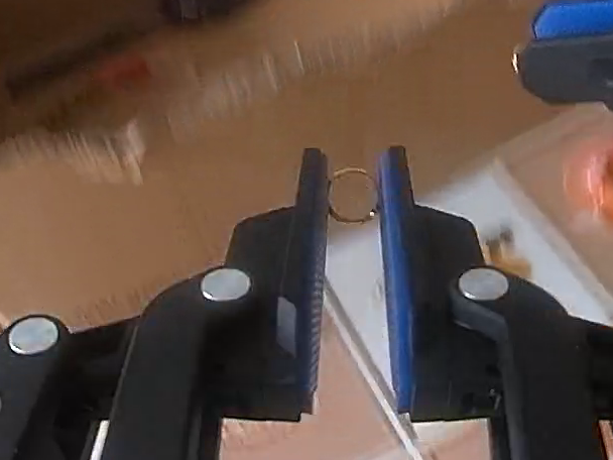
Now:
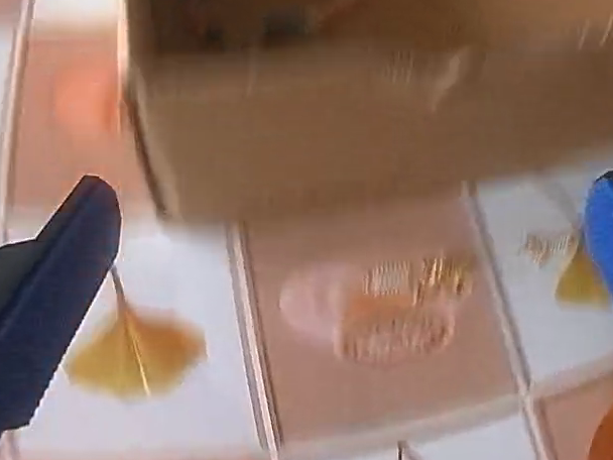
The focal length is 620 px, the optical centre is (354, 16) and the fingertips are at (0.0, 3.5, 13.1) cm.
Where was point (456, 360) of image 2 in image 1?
[325, 427]
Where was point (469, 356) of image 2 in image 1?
[338, 421]
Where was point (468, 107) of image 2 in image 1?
[203, 170]
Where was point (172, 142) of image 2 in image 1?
out of view
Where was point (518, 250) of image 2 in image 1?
[369, 305]
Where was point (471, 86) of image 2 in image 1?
[174, 150]
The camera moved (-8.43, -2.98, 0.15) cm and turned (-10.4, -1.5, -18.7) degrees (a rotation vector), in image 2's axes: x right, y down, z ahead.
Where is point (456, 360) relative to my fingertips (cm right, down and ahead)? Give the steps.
Same point in image 1: (325, 427)
Lens distortion: too large to triangulate
Depth ≈ 20.6 cm
Right of the camera ≈ 3.8 cm
Down from the camera ≈ 13.0 cm
Offset = (right, down, depth) - fingertips = (3.8, 13.0, 20.6) - (0.0, 3.5, 13.1) = (3.8, 9.5, 7.5) cm
Between the fingers? no
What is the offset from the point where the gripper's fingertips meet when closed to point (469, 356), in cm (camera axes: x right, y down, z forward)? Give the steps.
Same point in image 1: (338, 421)
Lens distortion: too large to triangulate
Depth ≈ 20.8 cm
Right of the camera ≈ 4.4 cm
Down from the camera ≈ 13.0 cm
Offset = (right, down, depth) - fingertips = (4.4, 13.0, 20.8) - (0.0, 3.5, 13.1) = (4.4, 9.5, 7.7) cm
Between the fingers? no
